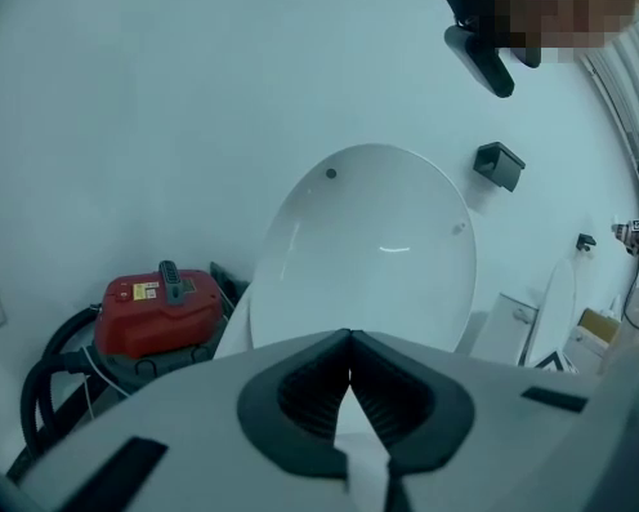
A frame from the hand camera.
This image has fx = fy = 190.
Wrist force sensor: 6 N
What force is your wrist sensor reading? My wrist force sensor reads 6 N.
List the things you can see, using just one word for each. Gripper, lid, vacuum, hose, wall
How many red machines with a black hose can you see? There is one.
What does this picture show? Your dark gripper is in front of a raised white oval lid against a pale wall, with a red machine with a black hose on the left.
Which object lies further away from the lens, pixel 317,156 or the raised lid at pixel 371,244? pixel 317,156
